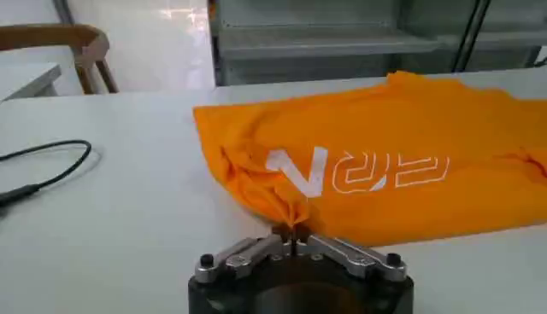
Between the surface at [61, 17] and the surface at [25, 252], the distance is 62.8 inches.
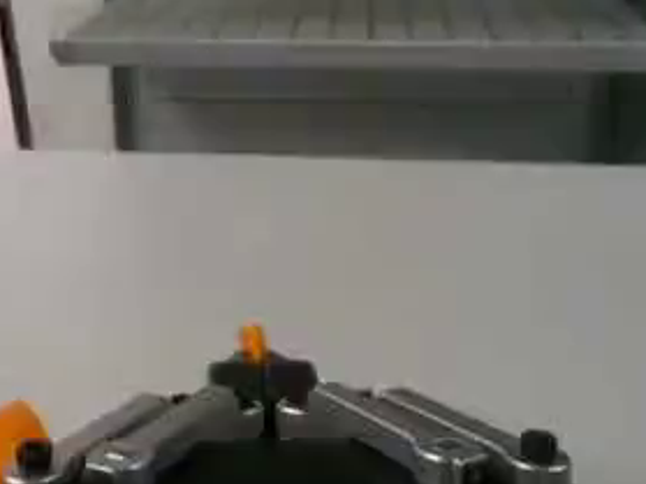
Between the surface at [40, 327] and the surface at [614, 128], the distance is 49.6 inches.
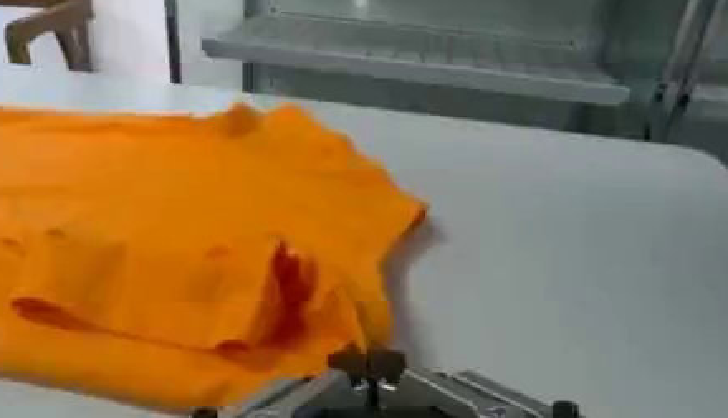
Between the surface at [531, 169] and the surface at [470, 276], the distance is 8.2 inches.
